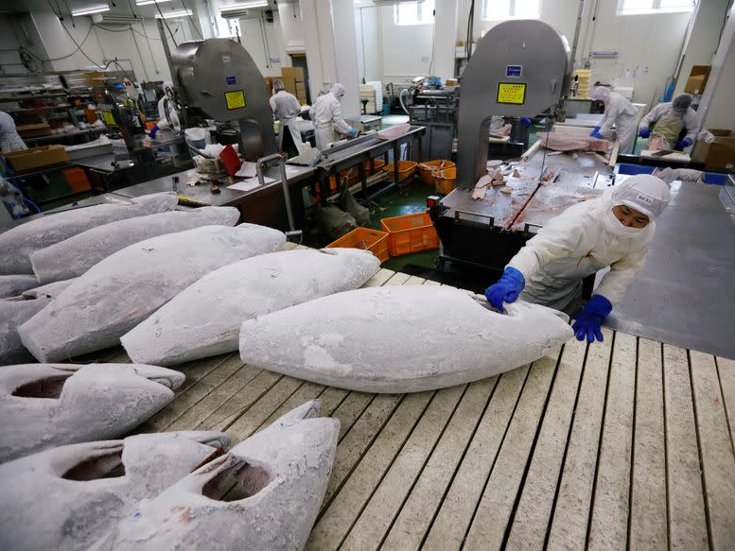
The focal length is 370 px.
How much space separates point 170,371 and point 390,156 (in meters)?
7.53

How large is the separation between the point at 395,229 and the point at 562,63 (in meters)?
2.48

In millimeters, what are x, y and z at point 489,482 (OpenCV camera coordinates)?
(387, 657, 1161)

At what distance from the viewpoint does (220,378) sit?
1.60 metres

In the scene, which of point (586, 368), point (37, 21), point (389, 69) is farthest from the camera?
point (389, 69)

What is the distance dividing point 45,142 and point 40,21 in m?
5.39

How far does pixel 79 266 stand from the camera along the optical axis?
2.10m

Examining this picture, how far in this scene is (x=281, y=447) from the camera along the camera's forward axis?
1105 mm

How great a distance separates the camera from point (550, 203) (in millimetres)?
3107

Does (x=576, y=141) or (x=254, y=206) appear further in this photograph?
(x=576, y=141)

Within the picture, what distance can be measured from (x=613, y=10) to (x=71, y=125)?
13.6 metres

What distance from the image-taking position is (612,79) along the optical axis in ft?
33.4

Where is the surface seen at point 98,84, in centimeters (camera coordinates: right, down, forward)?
(-631, -449, 864)

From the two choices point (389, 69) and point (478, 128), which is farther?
point (389, 69)

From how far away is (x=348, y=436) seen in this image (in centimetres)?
133

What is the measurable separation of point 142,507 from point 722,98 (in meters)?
7.83

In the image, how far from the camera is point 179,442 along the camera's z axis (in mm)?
1169

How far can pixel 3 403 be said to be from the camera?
4.03 feet

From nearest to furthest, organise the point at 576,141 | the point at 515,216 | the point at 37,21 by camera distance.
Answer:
the point at 515,216 < the point at 576,141 < the point at 37,21

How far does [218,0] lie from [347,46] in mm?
5160

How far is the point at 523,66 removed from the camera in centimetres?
260

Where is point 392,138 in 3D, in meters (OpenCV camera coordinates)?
(0.38, -2.13, 5.68)

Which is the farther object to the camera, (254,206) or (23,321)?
(254,206)
